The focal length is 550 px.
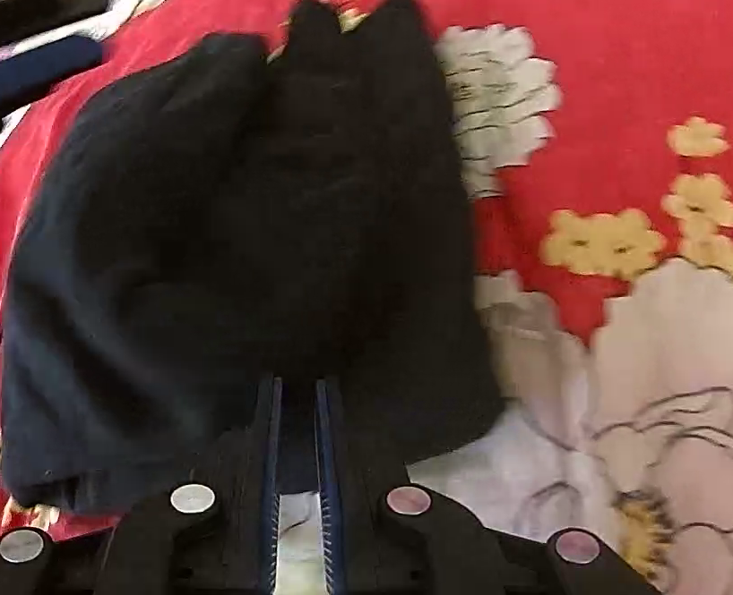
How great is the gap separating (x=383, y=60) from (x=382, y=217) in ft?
0.282

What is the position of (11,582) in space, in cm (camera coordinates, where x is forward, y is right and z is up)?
(5.4, -4.5, -3.9)

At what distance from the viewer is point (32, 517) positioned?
0.216 m

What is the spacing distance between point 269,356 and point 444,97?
0.116 m

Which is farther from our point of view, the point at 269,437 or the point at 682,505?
the point at 682,505

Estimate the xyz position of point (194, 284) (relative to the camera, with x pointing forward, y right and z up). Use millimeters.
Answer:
(162, -52, 4)

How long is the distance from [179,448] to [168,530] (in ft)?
0.314

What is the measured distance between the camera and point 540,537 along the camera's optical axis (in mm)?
135

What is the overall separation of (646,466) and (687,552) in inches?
1.08

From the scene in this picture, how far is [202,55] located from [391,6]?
95 millimetres

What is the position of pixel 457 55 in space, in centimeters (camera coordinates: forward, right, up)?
(25.2, 4.8, 11.9)

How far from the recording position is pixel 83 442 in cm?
16.9

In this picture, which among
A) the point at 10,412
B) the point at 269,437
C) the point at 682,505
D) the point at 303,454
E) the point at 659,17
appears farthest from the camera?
the point at 659,17

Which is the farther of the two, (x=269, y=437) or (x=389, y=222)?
(x=389, y=222)

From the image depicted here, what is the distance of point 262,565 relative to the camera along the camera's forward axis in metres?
0.069

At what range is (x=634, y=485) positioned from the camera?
0.129 m

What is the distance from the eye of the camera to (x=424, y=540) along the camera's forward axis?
7.1 cm

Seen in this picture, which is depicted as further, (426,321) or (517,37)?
(517,37)

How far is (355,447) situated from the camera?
0.094 m

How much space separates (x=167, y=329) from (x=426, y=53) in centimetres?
15.0

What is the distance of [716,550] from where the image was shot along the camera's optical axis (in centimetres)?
11.0

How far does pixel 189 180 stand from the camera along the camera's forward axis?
17.8 cm

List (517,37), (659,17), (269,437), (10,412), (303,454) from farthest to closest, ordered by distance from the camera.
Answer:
(517,37)
(659,17)
(10,412)
(303,454)
(269,437)
